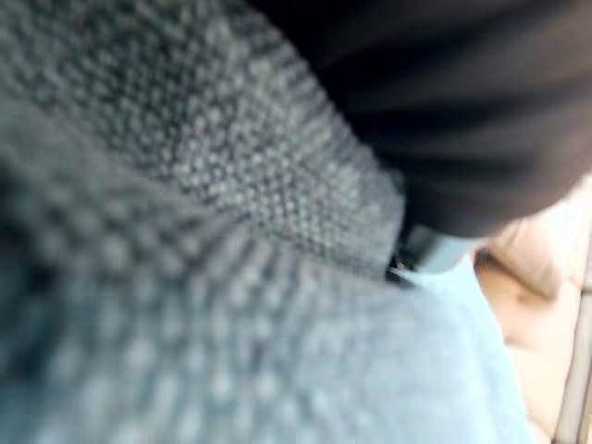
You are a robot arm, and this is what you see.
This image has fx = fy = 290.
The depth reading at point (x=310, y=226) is 6.5 centimeters.
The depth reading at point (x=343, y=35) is 5.1 centimeters.
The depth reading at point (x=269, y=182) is 6.1 centimeters.
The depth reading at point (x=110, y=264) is 4.7 centimeters.
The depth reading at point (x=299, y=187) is 6.3 centimeters.
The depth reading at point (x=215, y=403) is 4.8 centimeters.
